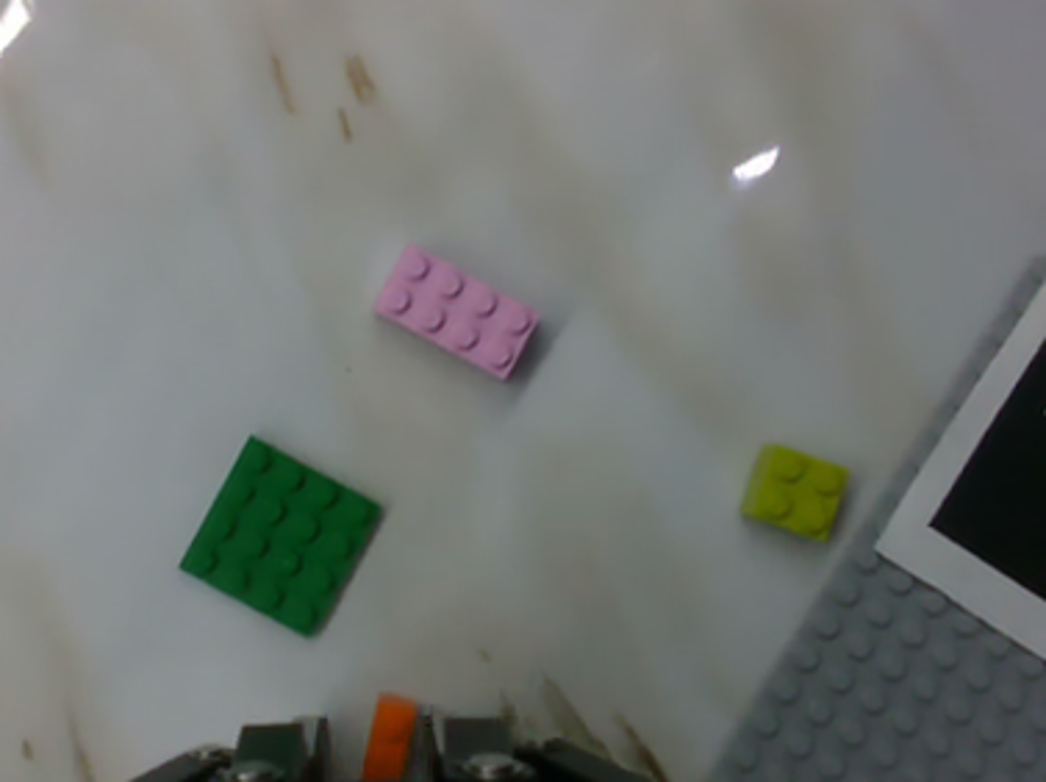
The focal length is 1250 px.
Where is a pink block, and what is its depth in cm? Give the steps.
Location: (436, 303)
Edges: (392, 277), (522, 347)
Size in pixels = sqrt((522 - 392)**2 + (347 - 277)**2) = 148 px
Physical size ~ 3.1 cm
Distance = focal length * physical size / size in pixels = 1250 * 3.1 / 148 = 26.2 cm
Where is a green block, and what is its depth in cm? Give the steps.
Location: (289, 525)
Edges: (214, 501), (348, 573)
Size in pixels = sqrt((348 - 214)**2 + (573 - 501)**2) = 152 px
Physical size ~ 3.2 cm
Distance = focal length * physical size / size in pixels = 1250 * 3.2 / 152 = 26.3 cm
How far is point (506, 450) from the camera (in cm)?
26.6
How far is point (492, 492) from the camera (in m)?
0.265
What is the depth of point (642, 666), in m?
0.262
